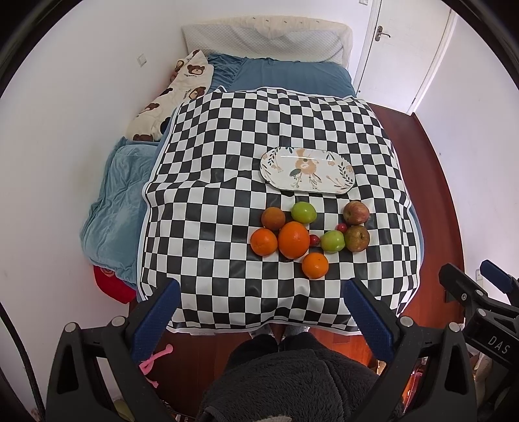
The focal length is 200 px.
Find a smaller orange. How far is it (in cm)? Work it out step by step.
Position in the image: (264, 241)
Opposite edges: (260, 228), (266, 255)
Size in the image = √((266 − 260)² + (255 − 228)²) = 28 px
Actual size ≈ 6.6 cm
Distance from the camera = focal length × actual size ÷ size in the image = 200 × 6.6 ÷ 28 = 47.1 cm
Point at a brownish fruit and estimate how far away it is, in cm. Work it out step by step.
Position in the image: (272, 218)
Opposite edges: (261, 214), (285, 222)
Size in the image = √((285 − 261)² + (222 − 214)²) = 25 px
Actual size ≈ 5.8 cm
Distance from the camera = focal length × actual size ÷ size in the image = 200 × 5.8 ÷ 25 = 46.4 cm
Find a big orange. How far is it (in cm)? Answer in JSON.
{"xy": [294, 240], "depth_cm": 44.6}
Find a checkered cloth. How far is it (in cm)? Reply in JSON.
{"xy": [227, 169], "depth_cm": 53.2}
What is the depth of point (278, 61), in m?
1.388
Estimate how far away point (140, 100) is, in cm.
101.7
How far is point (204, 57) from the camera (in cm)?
127.8
